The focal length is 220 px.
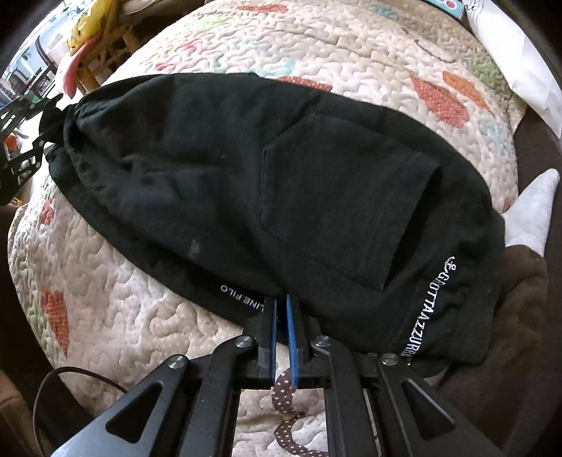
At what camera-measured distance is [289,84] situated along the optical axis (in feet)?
0.415

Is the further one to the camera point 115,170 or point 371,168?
point 115,170

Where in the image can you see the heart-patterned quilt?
(148, 330)

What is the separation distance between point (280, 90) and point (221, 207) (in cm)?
9.4

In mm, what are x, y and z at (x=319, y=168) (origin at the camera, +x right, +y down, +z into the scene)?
(24, -42, 116)

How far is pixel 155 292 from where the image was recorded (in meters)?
0.137

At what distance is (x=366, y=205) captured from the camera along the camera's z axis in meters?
0.109

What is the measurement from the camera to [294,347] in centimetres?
7.4

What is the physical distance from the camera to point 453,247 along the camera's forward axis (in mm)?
97

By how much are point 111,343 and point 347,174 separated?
216mm

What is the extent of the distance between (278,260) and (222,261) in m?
0.033

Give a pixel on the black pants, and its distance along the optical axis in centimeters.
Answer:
[273,197], 12.1 centimeters

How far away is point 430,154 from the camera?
103 millimetres

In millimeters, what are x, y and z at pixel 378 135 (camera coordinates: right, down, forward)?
(62, -65, 110)

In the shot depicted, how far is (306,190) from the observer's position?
0.384 feet

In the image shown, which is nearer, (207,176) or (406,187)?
(406,187)

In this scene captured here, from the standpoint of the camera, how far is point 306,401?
0.115 meters

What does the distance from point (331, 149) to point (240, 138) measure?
0.060 meters

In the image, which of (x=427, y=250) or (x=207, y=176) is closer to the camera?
(x=427, y=250)
